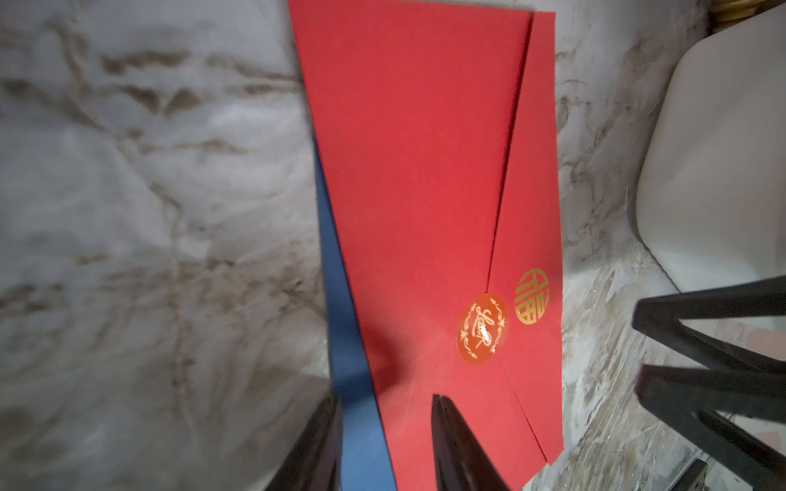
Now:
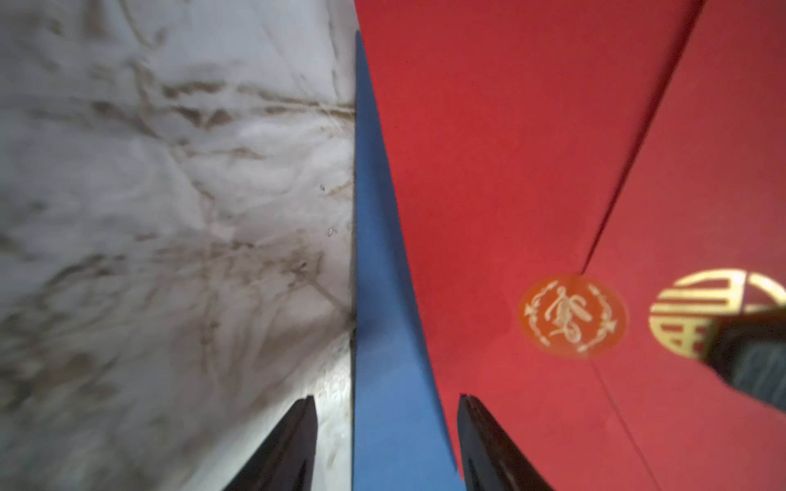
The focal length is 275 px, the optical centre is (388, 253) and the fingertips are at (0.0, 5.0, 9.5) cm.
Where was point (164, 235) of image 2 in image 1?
[116, 255]
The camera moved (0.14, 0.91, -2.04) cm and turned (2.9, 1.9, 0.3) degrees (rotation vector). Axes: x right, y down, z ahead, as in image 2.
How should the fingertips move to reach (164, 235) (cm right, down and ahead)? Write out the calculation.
Match in image 1: (116, 255)
Lens distortion: small
Without the rotation = (116, 255) rotated by (-2.9, -1.9, -0.3) degrees = (97, 271)
Shift in x = 97 - 164 = -67 px
Pixels from centre = 97 - 388 = -291 px
Depth = (focal length * move right - pixels from centre * move ahead) / shift = (275 * 0.14 - (-291) * (-2.04)) / (-67) = (38.5 - 593.64) / (-67) = -555.14 / (-67) = 8.3 cm
Right of the camera = (x - centre x) * depth / focal length = (164 - 388) * 8.3 / 275 = -6.8 cm
Down from the camera = (y - centre y) * depth / focal length = (235 - 253) * 8.3 / 275 = -0.5 cm
From the fingertips = (right, down, depth) - fingertips = (-6.8, -0.5, 8.3) - (0.0, 5.0, 9.5) = (-6.8, -5.5, -1.2) cm
Between the fingers? no
